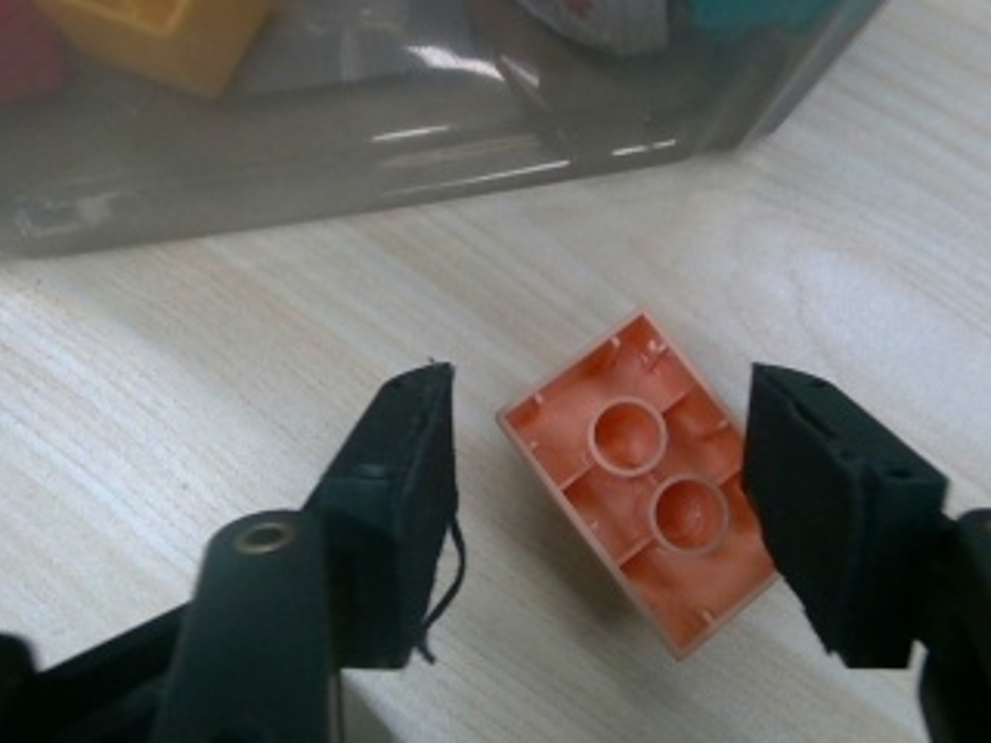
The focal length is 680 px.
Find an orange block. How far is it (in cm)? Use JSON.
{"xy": [624, 434], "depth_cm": 11.4}
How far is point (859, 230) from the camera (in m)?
0.145
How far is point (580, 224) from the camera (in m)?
0.144
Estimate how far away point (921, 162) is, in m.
0.149
